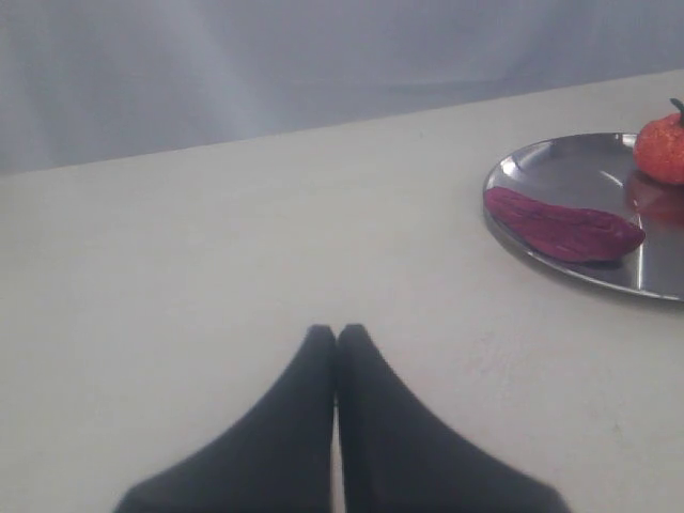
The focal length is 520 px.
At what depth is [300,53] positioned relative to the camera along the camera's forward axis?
69.4 centimetres

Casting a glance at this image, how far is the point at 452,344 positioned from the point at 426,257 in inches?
3.89

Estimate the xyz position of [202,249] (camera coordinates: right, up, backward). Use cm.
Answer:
(-12.5, -1.5, -48.0)

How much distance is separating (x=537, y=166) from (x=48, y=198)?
1.758 feet

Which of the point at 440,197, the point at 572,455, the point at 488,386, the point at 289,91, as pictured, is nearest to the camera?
the point at 572,455

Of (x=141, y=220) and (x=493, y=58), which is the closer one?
(x=141, y=220)

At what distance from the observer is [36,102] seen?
0.666 m

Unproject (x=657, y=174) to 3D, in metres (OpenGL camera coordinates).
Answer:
(0.283, 0.052, -0.473)

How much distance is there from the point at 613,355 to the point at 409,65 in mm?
516

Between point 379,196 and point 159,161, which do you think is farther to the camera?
point 159,161

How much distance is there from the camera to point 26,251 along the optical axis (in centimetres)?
51.4

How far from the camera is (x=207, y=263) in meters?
0.459

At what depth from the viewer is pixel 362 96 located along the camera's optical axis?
2.439 feet

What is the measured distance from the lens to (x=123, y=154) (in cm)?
72.4

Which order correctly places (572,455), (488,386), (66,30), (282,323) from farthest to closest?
1. (66,30)
2. (282,323)
3. (488,386)
4. (572,455)

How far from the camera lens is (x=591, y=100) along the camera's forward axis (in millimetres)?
683

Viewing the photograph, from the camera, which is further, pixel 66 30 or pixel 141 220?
pixel 66 30

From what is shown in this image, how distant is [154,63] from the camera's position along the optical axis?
665 millimetres

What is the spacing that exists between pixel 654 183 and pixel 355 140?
12.70 inches

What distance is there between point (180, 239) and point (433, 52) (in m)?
0.449

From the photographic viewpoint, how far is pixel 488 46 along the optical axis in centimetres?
74.9

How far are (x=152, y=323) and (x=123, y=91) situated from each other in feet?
1.290

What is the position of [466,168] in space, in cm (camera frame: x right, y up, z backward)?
(13.4, 6.8, -55.8)
